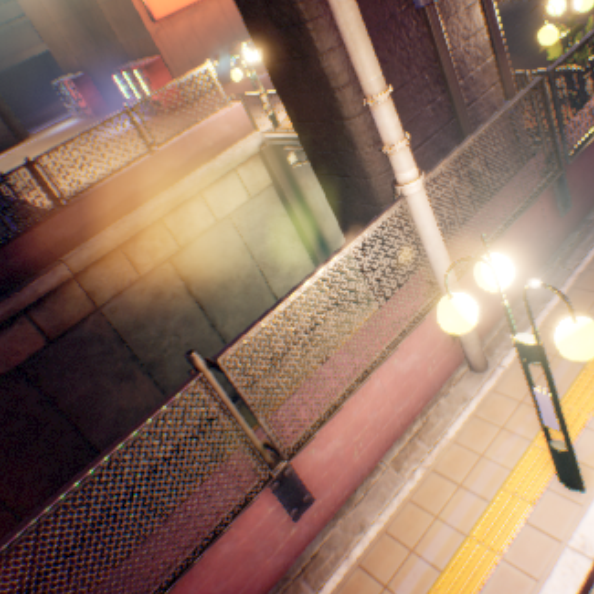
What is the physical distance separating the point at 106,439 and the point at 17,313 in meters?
4.00

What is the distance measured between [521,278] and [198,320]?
11.1 m

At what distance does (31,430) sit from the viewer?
1468cm

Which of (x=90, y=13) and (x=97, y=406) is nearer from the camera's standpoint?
(x=97, y=406)

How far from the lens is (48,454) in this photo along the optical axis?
592 inches

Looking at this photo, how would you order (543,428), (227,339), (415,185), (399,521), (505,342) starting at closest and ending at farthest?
(543,428) < (415,185) < (399,521) < (505,342) < (227,339)

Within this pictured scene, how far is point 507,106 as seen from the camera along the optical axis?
18.1ft

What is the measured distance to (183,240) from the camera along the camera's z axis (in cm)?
1563

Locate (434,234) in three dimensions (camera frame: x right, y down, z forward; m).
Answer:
(1.26, -0.57, 5.14)

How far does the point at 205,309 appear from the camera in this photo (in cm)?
1648

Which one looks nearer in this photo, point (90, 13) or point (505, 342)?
point (505, 342)

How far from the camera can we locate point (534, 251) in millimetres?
6682

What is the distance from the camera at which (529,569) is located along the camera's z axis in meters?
4.38

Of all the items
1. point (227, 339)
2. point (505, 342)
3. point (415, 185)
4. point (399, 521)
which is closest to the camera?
point (415, 185)

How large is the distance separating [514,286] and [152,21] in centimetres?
1994

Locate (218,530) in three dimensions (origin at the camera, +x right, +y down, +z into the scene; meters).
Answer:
(-0.53, 1.70, 4.60)

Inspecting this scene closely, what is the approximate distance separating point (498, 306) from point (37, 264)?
11.0 m

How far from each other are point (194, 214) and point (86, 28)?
50.5 ft

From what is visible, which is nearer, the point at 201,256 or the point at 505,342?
the point at 505,342

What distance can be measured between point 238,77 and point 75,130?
17.3 metres

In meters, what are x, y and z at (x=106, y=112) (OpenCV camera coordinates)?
(-9.23, -9.36, 30.25)

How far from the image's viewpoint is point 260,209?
16.7 meters

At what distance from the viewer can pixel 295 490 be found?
16.7 feet
